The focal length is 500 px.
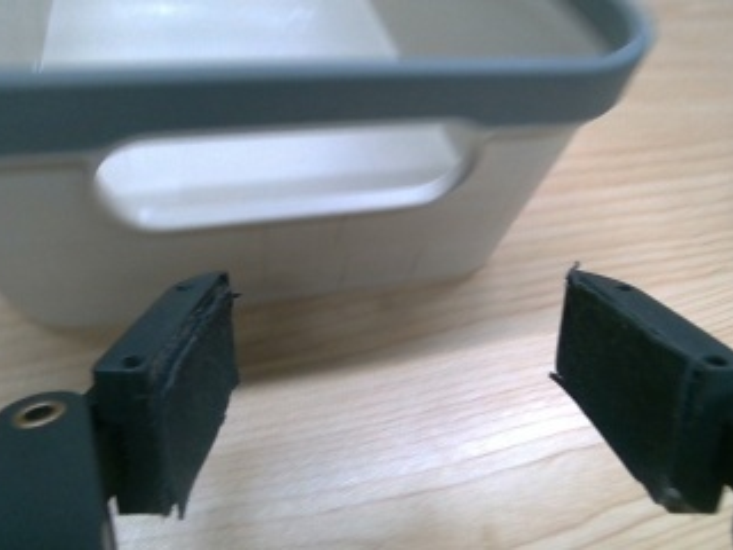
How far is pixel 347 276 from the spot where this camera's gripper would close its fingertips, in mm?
76

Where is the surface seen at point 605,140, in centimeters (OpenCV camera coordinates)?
(12.8, -7.2, 27.0)

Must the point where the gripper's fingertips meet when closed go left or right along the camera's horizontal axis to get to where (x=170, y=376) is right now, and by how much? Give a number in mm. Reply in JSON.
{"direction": "left", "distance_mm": 33}

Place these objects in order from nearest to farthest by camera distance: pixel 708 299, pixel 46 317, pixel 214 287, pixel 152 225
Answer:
pixel 214 287 → pixel 152 225 → pixel 46 317 → pixel 708 299

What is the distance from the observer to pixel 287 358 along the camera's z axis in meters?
0.18

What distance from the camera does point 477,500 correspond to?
0.17 meters

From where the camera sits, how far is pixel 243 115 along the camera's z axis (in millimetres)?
110

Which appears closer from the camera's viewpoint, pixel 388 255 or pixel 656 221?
pixel 388 255

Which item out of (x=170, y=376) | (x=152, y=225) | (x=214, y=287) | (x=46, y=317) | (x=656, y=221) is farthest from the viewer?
(x=656, y=221)

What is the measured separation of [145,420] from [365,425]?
11.7 cm

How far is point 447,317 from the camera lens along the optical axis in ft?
0.66

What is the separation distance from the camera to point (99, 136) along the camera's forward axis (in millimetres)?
105

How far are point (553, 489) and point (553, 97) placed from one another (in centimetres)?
12.6

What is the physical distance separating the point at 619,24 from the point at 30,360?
217 millimetres

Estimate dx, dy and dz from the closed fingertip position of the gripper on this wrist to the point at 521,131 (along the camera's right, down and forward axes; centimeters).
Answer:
(3.7, -4.6, 2.4)

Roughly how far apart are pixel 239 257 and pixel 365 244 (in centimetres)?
4.2

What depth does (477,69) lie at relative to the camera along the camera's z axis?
11.5cm

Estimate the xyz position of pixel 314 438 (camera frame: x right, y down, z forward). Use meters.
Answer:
(-0.018, 0.056, 0.169)

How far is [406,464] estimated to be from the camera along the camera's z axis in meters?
0.17

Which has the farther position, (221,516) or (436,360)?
(436,360)

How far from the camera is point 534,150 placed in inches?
5.88

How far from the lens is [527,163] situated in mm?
154

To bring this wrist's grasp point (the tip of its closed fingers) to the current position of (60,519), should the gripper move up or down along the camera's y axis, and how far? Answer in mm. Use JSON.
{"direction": "down", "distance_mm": 18}

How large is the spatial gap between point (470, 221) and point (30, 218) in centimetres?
13.3

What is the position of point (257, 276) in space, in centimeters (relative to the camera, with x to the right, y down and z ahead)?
(-3.8, 0.0, 17.2)

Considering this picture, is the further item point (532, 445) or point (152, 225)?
point (532, 445)
